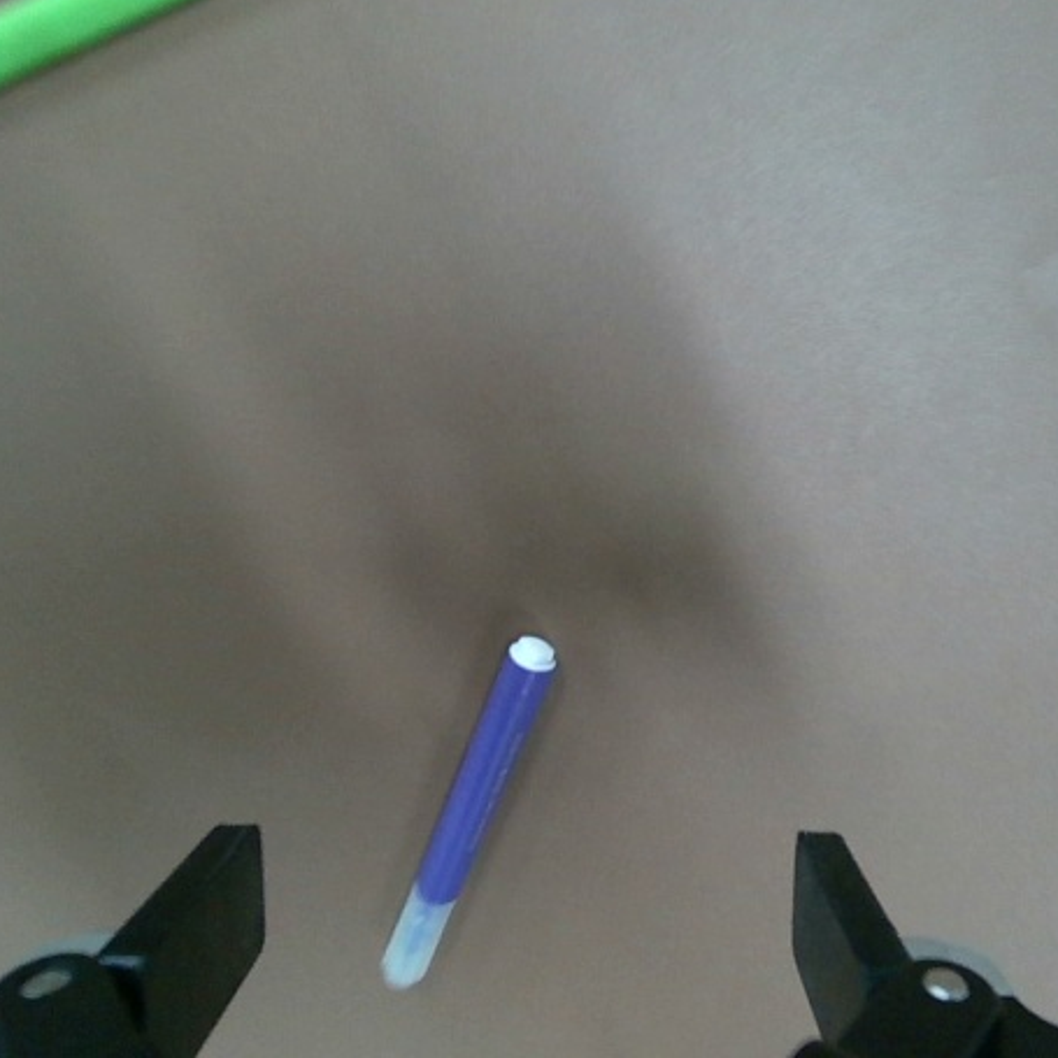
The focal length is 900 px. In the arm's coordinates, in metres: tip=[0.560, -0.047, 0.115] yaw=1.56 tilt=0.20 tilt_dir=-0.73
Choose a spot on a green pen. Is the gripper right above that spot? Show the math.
Green pen: at (61, 24)
Spot straight below the gripper: (606, 619)
Gap right in the picture ≈ -0.156 m
Gap up in the picture ≈ 0.178 m
Picture right, in the arm's axes = (cos(yaw), sin(yaw)) = (cos(1.56), sin(1.56)) = (0.011, 1.000)
Picture up, in the arm's axes = (-sin(yaw), cos(yaw)) = (-1.000, 0.011)
Move = gap right × picture right + gap up × picture up = -0.156 × (0.011, 1.000) + 0.178 × (-1.000, 0.011) = (-0.180, -0.154) m
Target = tip + move = (0.560, -0.047) + (-0.180, -0.154) = (0.380, -0.201) m
Length of the move = √((-0.180)² + (-0.154)²) = 0.237 m
Lined up (within 0.02 m)? 0.237 ≥ 0.02, so no
